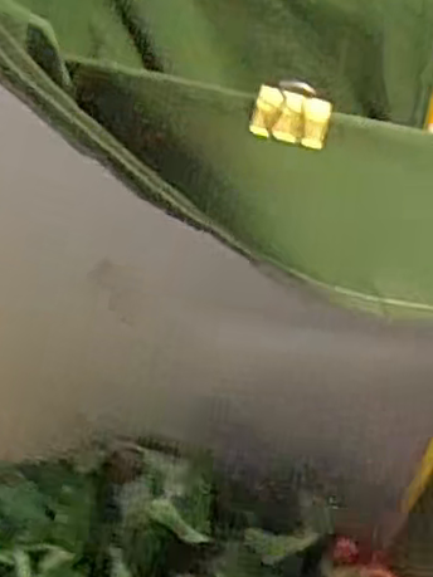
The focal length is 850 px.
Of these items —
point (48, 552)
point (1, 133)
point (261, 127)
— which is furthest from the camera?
point (48, 552)

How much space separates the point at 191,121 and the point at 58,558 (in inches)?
11.37

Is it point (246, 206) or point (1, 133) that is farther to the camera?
point (1, 133)

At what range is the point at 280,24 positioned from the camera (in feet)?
1.978

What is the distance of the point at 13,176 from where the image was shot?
0.510 meters

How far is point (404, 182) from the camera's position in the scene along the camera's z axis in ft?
1.294

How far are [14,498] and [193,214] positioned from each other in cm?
29.3

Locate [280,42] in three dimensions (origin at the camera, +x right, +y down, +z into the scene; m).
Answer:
(0.048, -0.183, 0.621)

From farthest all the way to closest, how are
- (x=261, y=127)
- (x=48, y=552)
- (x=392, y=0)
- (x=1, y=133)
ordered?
(x=392, y=0) → (x=48, y=552) → (x=1, y=133) → (x=261, y=127)

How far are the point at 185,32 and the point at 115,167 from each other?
28.3cm

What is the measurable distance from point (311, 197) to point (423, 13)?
0.270 m

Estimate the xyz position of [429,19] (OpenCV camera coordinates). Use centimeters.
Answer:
(15.5, -19.5, 61.2)

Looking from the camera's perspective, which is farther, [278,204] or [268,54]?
[268,54]

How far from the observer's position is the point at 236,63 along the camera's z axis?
0.641 metres

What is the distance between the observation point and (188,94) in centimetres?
39.0

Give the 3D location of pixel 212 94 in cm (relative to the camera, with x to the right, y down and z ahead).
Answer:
(-0.2, -9.0, 38.8)

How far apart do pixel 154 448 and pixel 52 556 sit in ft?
0.296

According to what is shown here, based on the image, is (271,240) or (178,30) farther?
(178,30)

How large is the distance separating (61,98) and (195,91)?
0.228 feet

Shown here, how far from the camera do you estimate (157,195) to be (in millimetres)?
369

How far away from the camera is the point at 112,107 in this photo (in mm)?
395

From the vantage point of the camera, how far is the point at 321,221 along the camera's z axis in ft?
1.361

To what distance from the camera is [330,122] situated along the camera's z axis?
1.260 ft
